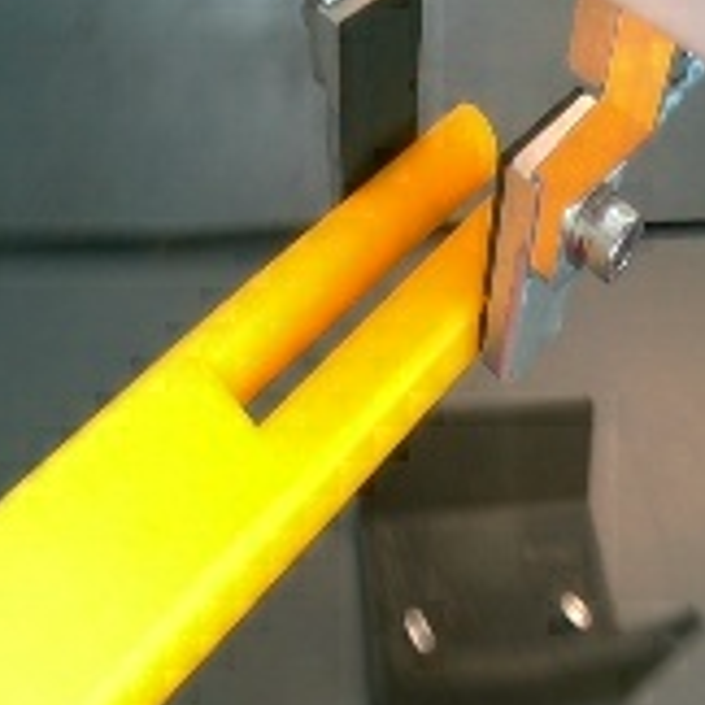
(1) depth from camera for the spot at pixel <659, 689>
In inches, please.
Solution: 12.0 inches.
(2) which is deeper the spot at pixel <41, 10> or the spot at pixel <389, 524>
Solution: The spot at pixel <41, 10>, it's more distant.
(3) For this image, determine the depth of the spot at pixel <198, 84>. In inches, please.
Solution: 15.8 inches from the camera.
